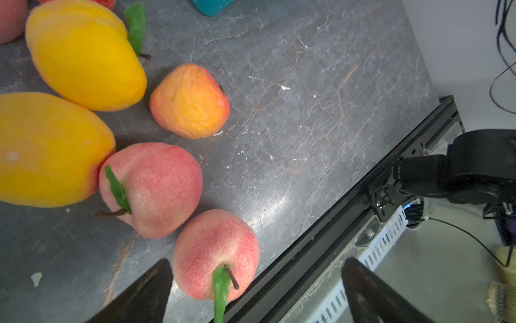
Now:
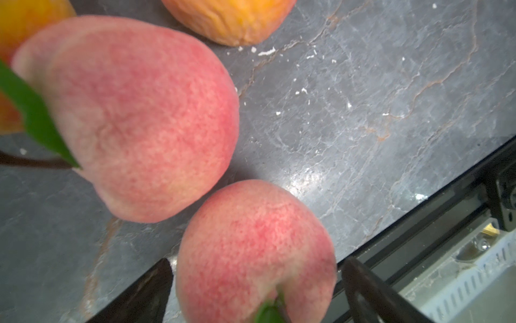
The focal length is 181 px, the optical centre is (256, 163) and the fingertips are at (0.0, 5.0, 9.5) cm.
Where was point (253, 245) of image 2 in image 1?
[211, 239]
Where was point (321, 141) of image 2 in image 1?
[256, 180]
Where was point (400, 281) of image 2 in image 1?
[321, 265]
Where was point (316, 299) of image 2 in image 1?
[246, 264]
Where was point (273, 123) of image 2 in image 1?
[225, 173]
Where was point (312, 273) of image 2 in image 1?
[242, 251]
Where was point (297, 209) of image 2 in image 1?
[233, 221]
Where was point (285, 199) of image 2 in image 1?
[228, 217]
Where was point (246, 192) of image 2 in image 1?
[207, 216]
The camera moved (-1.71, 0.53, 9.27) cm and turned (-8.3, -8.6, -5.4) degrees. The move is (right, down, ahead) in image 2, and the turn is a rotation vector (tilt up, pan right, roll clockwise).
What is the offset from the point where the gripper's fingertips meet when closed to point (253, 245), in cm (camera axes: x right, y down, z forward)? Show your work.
In image 1: (211, 239)
Lens distortion: small, but non-square pixels can throw off triangulation
Estimated depth ≈ 6.7 cm
Right of the camera ≈ -0.1 cm
Down from the camera ≈ 2.8 cm
Offset = (right, down, depth) − fingertips = (-0.1, 2.8, 6.7) − (0.0, 5.0, 9.5) = (-0.1, -2.2, -2.8) cm
Would closing now pinch that exact spot? no
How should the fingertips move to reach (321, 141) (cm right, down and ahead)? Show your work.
In image 1: (256, 180)
Lens distortion: small
With the camera's turn undone = (256, 180) rotated by (8.3, 8.6, 5.4) degrees = (283, 155)
Parallax in x = 283 − 321 = -38 px
Pixels from centre = 283 − 256 = 27 px
Depth = (focal length × move right − pixels from centre × move ahead) ÷ parallax = (181 × (-1.71) − 27 × 9.27) ÷ (-38) = (-309.51 − 250.29) ÷ (-38) = -559.8 ÷ (-38) = 14.7 cm
Right of the camera ≈ 5.3 cm
Down from the camera ≈ -1.6 cm
Offset = (right, down, depth) − fingertips = (5.3, -1.6, 14.7) − (0.0, 5.0, 9.5) = (5.3, -6.6, 5.2) cm
Would closing now pinch that exact spot? no
